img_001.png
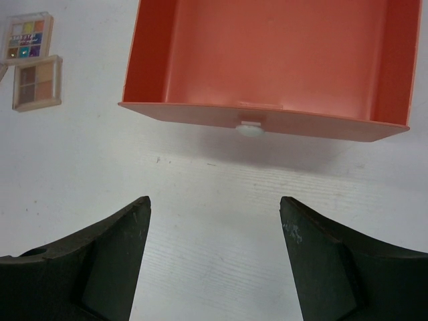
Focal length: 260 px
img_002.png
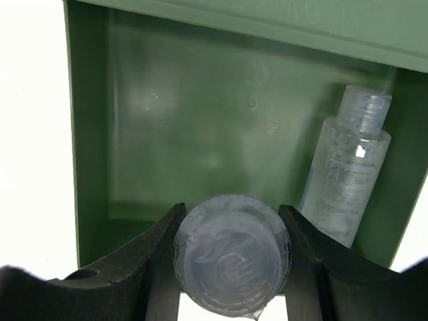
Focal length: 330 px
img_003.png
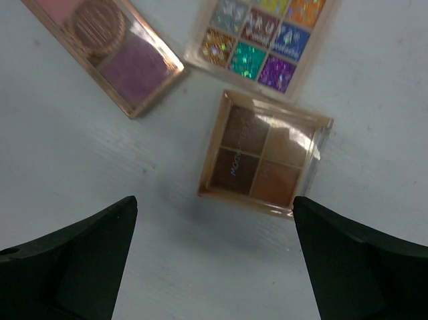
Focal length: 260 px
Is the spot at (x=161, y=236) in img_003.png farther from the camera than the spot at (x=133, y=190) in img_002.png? no
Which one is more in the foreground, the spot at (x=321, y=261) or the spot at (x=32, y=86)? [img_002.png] the spot at (x=321, y=261)
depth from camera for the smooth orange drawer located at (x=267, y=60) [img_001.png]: 8.8 in
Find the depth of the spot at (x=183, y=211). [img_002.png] 5.5 in
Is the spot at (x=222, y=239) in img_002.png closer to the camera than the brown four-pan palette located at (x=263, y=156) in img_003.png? yes
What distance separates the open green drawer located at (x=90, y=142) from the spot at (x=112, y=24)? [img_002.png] 2.6 in
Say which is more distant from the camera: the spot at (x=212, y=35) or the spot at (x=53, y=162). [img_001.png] the spot at (x=53, y=162)
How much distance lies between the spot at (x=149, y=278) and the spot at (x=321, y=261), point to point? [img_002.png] 1.7 in
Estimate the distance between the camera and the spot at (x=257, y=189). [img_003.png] 6.6 in
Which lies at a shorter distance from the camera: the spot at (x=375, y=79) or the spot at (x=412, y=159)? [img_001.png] the spot at (x=375, y=79)
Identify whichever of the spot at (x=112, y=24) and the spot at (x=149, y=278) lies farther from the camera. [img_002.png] the spot at (x=112, y=24)
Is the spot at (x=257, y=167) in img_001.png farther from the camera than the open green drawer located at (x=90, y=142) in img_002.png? yes
